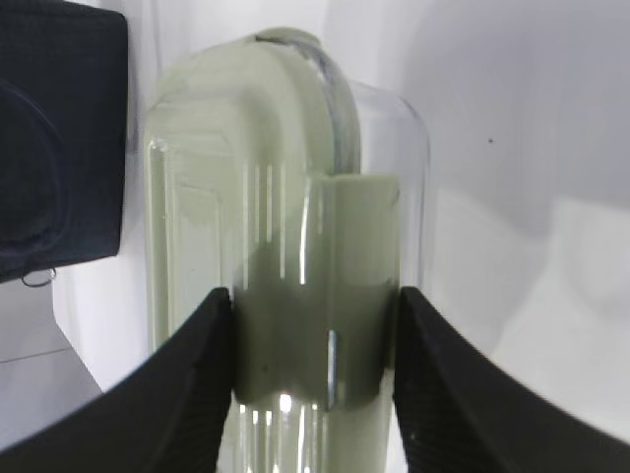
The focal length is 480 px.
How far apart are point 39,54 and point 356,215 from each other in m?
0.381

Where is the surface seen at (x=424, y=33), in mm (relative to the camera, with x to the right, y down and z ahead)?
(39, -68, 178)

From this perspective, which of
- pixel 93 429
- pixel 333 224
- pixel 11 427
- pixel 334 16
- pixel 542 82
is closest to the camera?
pixel 93 429

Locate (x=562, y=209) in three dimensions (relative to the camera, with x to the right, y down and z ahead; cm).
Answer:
(7.3, -0.3, 14.4)

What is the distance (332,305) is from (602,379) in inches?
3.68

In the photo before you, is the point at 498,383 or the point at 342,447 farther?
the point at 342,447

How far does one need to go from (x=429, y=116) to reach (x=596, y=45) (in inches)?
2.31

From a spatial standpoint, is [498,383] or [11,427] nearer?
[498,383]

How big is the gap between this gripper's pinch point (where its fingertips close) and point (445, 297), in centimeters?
7.7

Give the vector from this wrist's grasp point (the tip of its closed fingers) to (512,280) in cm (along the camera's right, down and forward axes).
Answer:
(6.5, -0.5, 3.7)

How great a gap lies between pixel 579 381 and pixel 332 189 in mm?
106

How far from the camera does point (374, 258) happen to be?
0.097m

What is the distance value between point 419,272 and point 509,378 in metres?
0.110

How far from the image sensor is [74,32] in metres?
0.395

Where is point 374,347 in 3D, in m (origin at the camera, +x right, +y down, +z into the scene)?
(0.012, 0.027, 0.101)

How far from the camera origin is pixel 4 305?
1.164 meters

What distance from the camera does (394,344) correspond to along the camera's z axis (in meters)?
0.109

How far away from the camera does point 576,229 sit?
141 millimetres

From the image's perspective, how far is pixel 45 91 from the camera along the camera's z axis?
0.386 metres

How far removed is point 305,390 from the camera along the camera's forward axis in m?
0.100

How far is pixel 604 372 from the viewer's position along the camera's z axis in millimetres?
138

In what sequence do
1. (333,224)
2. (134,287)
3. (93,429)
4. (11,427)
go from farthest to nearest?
1. (11,427)
2. (134,287)
3. (333,224)
4. (93,429)

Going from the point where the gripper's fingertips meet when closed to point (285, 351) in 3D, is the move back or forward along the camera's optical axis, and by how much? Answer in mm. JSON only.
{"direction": "back", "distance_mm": 22}

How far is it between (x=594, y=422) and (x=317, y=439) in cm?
9.0

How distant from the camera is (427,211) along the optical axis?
0.184 meters

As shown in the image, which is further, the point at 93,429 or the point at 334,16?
the point at 334,16

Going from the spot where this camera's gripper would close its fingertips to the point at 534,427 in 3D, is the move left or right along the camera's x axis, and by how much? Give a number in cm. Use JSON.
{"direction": "right", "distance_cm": 3.0}
